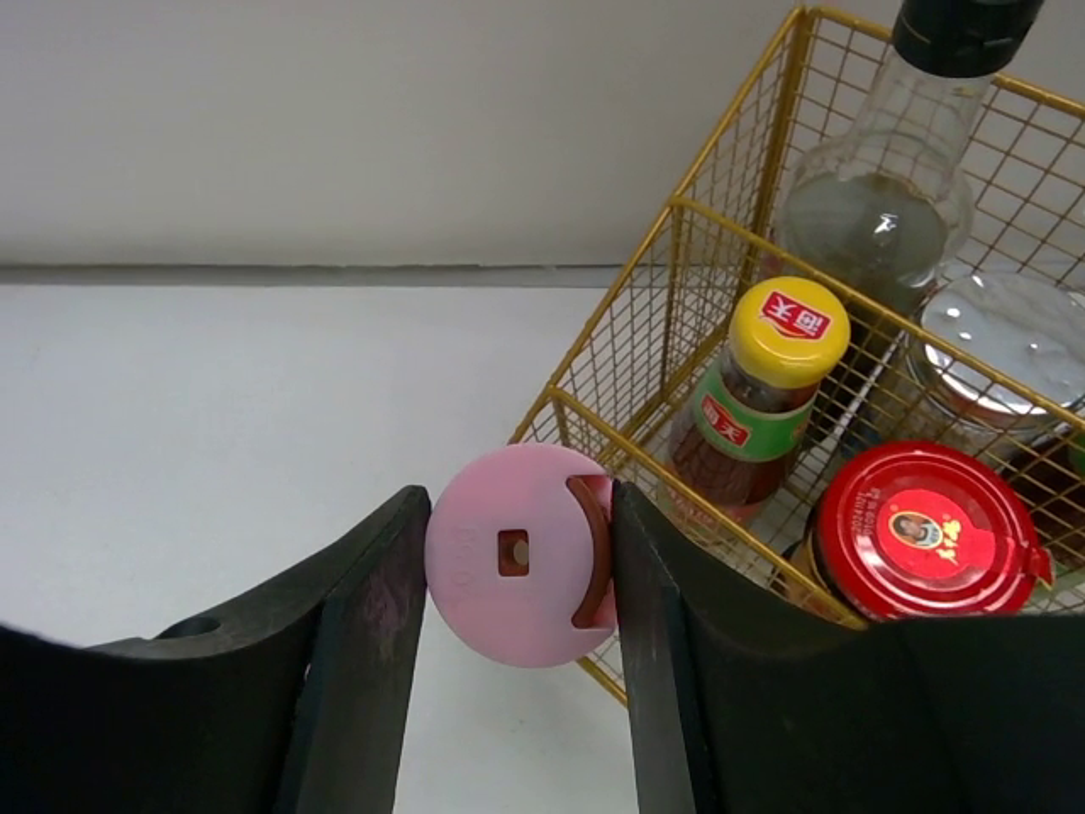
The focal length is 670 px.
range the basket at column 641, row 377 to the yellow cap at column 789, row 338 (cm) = 25.8
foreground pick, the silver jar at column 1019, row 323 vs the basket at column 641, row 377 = silver jar
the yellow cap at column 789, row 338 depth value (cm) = 19.4
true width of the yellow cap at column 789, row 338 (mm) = 33
